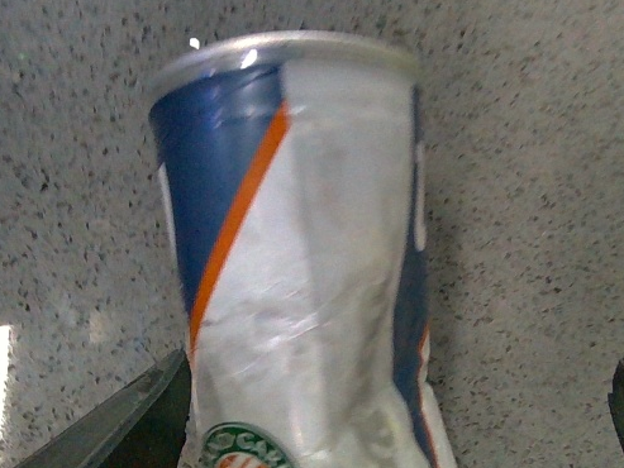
The can at x=285, y=130 - right of the hand or not?
=> No
As the gripper's camera sees it, which way, up or down, to aim at the can at x=285, y=130?
=> up
With 2 in more along my pointing direction, would I still be short of the can at x=285, y=130?
=> No
